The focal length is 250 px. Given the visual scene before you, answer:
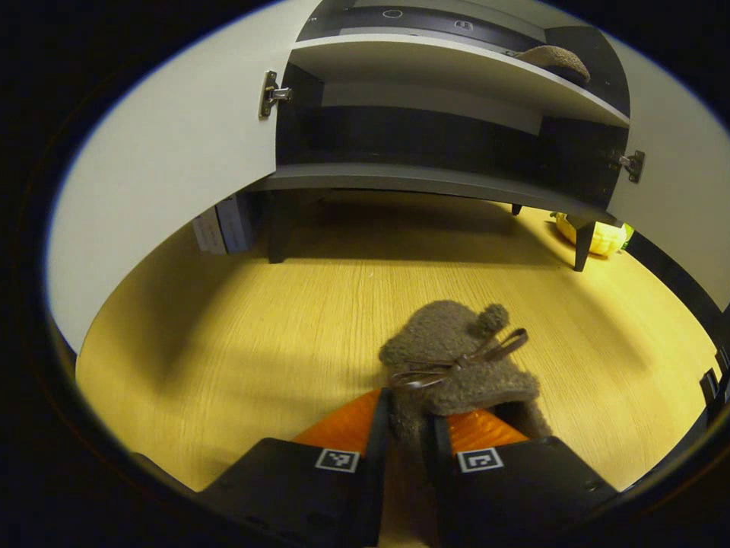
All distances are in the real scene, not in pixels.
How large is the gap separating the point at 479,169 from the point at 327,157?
0.234 m

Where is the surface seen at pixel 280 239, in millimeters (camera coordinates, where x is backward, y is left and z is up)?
(-302, 111, 50)

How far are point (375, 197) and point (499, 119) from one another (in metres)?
0.341

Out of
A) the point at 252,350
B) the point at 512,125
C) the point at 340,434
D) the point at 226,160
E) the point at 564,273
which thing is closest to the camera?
the point at 340,434

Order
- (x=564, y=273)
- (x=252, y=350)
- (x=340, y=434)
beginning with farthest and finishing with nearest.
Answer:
(x=564, y=273) → (x=252, y=350) → (x=340, y=434)

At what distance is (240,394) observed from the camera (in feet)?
0.522

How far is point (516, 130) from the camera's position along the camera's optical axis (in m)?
0.352

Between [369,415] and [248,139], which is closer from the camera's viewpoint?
[369,415]

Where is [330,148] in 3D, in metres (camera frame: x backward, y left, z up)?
(-0.416, 0.079, 0.275)

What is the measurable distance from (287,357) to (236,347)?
2.20 inches

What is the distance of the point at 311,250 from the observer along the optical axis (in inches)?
13.30

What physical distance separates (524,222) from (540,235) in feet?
0.216

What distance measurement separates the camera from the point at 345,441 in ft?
0.269

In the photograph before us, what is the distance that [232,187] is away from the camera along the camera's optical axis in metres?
0.163

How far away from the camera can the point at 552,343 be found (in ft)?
0.607

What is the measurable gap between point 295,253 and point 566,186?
0.480 metres

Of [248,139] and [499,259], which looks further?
[499,259]

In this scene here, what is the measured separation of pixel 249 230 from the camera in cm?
34.1

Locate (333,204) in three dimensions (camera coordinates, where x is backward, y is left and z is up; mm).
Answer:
(-487, 70, 163)

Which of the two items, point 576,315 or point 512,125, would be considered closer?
point 576,315

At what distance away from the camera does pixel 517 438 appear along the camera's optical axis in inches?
2.55

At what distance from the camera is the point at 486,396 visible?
0.096 meters

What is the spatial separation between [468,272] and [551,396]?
199 millimetres
